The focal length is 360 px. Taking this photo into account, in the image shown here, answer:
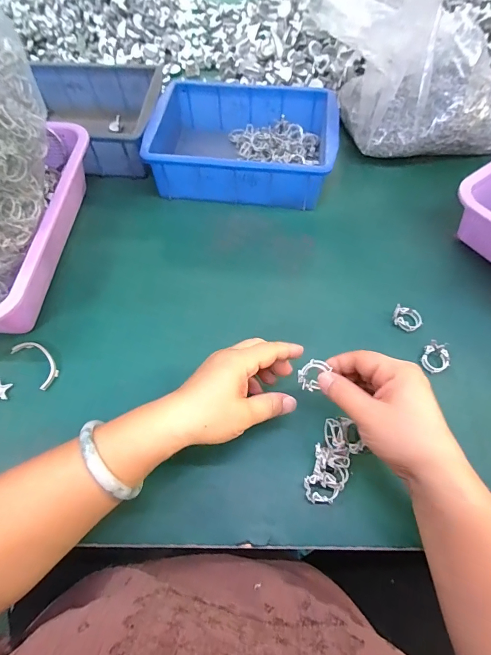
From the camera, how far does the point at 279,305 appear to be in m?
0.419

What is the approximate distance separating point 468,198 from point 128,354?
415mm

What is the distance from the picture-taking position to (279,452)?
33.6 cm

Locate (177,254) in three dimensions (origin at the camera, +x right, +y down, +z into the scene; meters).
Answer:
(-0.083, -0.089, 0.438)

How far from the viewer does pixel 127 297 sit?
414 mm

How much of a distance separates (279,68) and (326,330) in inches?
18.39

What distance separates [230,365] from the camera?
290 millimetres

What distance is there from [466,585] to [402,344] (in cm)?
21.7

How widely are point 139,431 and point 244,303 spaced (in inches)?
7.74

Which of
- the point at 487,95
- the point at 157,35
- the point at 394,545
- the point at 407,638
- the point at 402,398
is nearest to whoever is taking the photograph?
the point at 402,398

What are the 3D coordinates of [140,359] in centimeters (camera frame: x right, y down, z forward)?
(-11.3, 3.5, 38.6)

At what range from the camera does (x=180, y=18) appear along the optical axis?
721 mm

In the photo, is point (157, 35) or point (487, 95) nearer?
point (487, 95)

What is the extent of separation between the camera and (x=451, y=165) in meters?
0.520

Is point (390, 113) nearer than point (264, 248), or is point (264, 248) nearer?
point (264, 248)

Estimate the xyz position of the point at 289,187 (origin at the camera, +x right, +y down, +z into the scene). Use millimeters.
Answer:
(58, -182, 467)

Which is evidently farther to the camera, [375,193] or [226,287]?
[375,193]

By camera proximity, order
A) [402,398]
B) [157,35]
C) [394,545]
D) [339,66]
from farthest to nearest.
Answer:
[157,35] > [339,66] > [394,545] > [402,398]

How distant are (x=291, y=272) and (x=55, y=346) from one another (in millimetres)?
282

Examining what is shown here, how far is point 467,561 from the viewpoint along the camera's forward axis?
0.770ft

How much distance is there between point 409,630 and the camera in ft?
1.211

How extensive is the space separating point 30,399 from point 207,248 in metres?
0.257

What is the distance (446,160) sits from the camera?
0.526m
